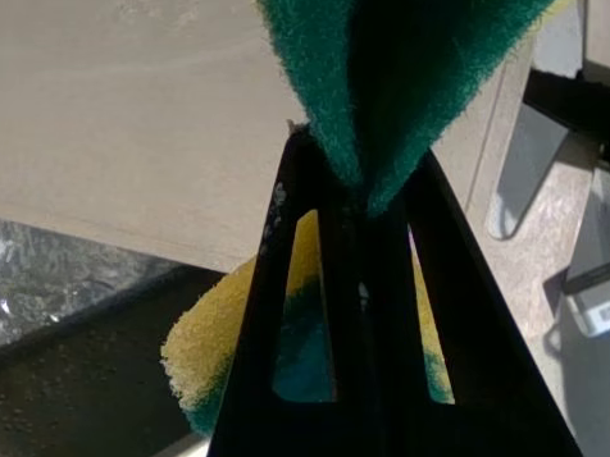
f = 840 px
Input: How far away from the viewer does point (561, 99) sit (centimetres)? Digits only.
Output: 41.2
Input: What's the distance to point (115, 0) from the camera position (centimetres)? Digits only.
Output: 41.5
Input: Based on this photo, what's the distance between point (506, 136) and point (96, 172) (centimetres)? Digits only.
Output: 20.9
